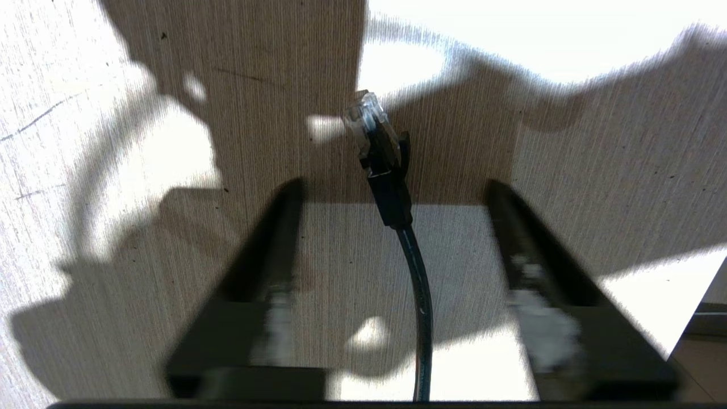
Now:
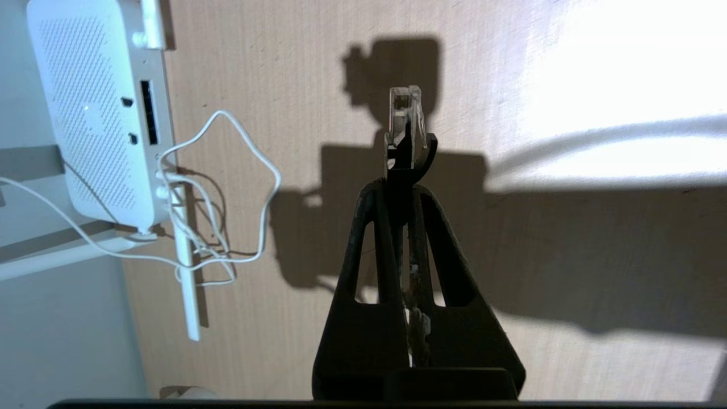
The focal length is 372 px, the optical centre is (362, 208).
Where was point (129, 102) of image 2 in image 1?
out of view
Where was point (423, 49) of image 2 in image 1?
out of view
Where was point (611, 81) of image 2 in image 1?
out of view
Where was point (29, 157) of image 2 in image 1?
out of view
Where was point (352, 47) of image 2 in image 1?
out of view
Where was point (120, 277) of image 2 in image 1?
out of view
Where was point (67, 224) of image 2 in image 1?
out of view
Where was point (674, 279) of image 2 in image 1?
[656, 102]
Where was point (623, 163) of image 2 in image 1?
out of view
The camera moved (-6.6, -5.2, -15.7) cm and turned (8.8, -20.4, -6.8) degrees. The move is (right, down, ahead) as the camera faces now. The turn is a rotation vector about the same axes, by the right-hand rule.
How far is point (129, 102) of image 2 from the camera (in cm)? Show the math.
In image 1: out of view, so can't triangulate
Estimated depth ≈ 33.6 cm
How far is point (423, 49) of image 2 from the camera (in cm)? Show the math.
In image 1: out of view, so can't triangulate
Estimated depth ≈ 25.6 cm
